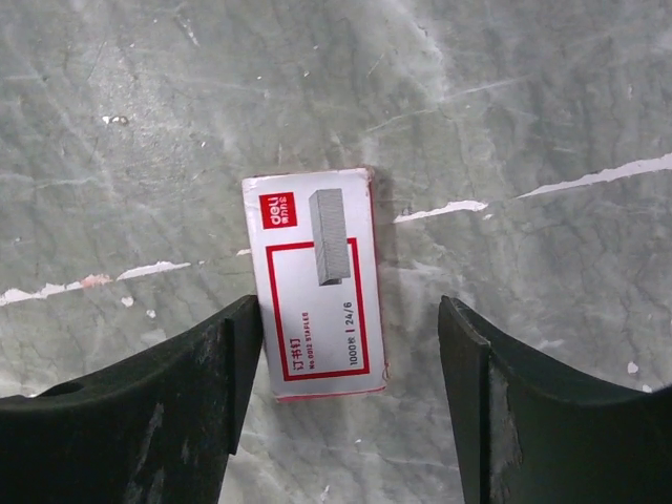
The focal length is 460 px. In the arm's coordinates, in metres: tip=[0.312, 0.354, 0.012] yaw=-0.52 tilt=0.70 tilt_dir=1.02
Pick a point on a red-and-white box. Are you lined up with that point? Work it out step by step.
Red-and-white box: pixel (308, 209)
Spot straight below the gripper: (349, 307)
Offset right in the picture: about -0.012 m
Offset up in the picture: about 0.032 m
Picture right, in the arm's axes = (cos(yaw), sin(yaw)) = (cos(-0.52), sin(-0.52)) = (0.868, -0.497)
Picture up, in the arm's axes = (-sin(yaw), cos(yaw)) = (0.497, 0.868)
Move = offset right * picture right + offset up * picture up = -0.012 * (0.868, -0.497) + 0.032 * (0.497, 0.868) = (0.005, 0.034) m
New position = tip + move = (0.312, 0.354) + (0.005, 0.034) = (0.317, 0.388) m
Distance to move = sqrt(0.005^2 + 0.034^2) = 0.034 m
Lined up (within 0.02 m)? 0.034 >= 0.02, so no
